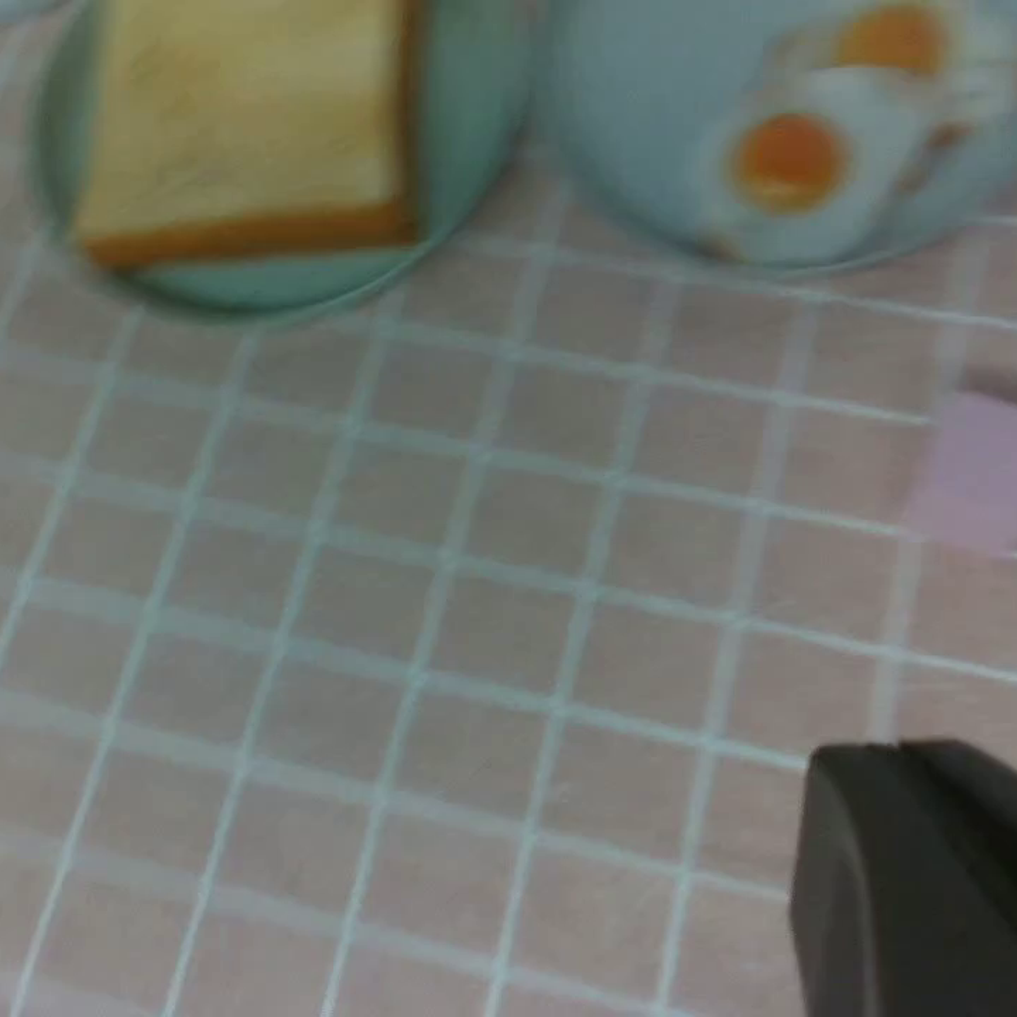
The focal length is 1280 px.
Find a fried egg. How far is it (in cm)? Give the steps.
Position in the image: (817, 146)
Opposite edges: (699, 178), (921, 156)
Span in pixels = √((921 − 699)² + (178 − 156)²) = 223 px
Real span ≈ 7.4 cm
Distance = focal length × real span / span in pixels = 1280 × 7.4 / 223 = 42.5 cm
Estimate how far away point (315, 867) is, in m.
0.407
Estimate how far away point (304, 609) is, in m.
0.437
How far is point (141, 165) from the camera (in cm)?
45.5
